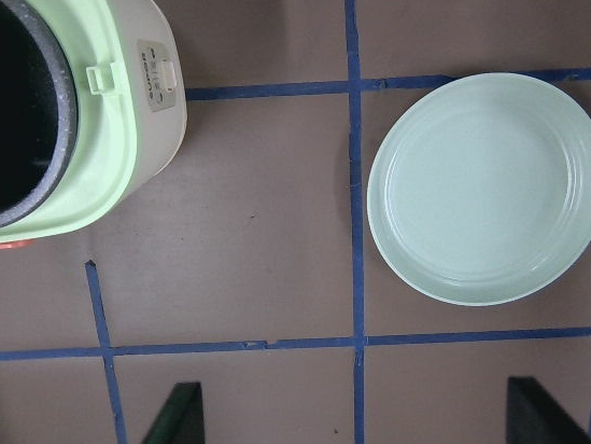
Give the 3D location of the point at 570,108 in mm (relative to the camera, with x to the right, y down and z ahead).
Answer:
(221, -91, 387)

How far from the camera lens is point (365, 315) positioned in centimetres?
47.3

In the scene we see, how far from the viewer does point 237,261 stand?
1.516ft

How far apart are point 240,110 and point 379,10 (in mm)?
139

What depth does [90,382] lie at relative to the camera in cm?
50.8

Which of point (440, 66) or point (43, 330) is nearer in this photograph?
point (440, 66)

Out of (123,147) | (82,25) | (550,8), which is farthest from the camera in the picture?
(550,8)

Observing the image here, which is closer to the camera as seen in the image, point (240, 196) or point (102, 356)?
point (240, 196)

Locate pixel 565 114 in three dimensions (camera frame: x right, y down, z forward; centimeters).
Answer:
(21.9, -8.7, 39.1)

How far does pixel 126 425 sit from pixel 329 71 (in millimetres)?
405

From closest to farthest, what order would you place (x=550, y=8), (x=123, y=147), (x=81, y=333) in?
(x=123, y=147) < (x=550, y=8) < (x=81, y=333)

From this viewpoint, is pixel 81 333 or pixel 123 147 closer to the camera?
pixel 123 147

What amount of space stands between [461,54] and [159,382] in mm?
415

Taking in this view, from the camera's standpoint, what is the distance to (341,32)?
397 millimetres

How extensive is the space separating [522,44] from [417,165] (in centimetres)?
12.8

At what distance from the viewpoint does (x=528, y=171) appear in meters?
0.417

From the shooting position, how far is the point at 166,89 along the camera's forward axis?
333 mm

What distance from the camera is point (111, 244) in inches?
18.18

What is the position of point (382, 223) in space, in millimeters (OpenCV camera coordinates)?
(75, 1, 426)

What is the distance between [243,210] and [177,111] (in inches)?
4.53

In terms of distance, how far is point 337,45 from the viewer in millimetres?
400

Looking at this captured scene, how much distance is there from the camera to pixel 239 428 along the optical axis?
51.8 cm

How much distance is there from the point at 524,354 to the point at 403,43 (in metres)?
0.316
